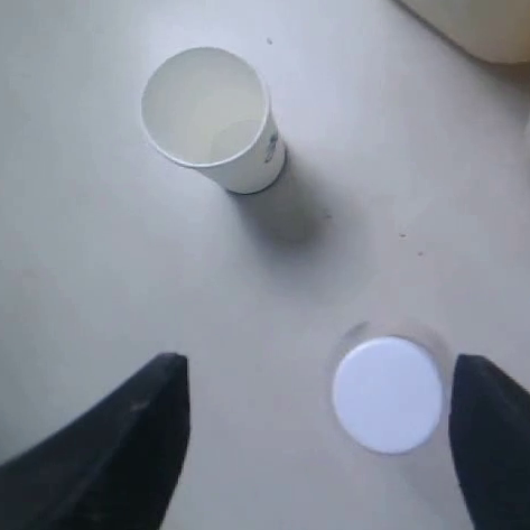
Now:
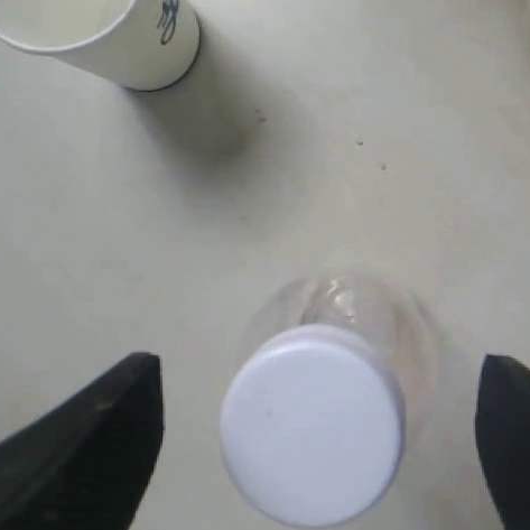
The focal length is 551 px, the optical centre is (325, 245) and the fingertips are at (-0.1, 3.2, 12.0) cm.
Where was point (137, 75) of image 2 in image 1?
[241, 183]
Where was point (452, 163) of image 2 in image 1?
[471, 251]
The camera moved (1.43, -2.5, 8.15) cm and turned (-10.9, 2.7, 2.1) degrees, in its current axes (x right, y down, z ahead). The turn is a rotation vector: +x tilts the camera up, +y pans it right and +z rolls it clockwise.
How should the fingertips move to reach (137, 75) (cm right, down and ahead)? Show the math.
Match in image 1: (241, 183)
Lens distortion: small
Without the rotation = (241, 183) rotated by (10.9, -2.7, -2.1) degrees = (206, 76)
Parallax in x = 206 - 137 = 69 px
Pixels from centre = 206 - 325 = -119 px
Depth = (focal length * move right - pixels from centre * move ahead) / parallax = (551 * 1.43 - (-119) * 8.15) / 69 = (787.93 - (-969.85)) / 69 = 1757.78 / 69 = 25.5 cm
Right of the camera = (x - centre x) * depth / focal length = (137 - 325) * 25.5 / 551 = -8.7 cm
Down from the camera = (y - centre y) * depth / focal length = (75 - 245) * 25.5 / 551 = -7.9 cm
From the fingertips = (right, down, depth) - fingertips = (-8.7, -7.9, 25.5) - (-0.1, 3.2, 12.0) = (-8.6, -11.1, 13.5) cm
Would the fingertips close on that exact spot? no
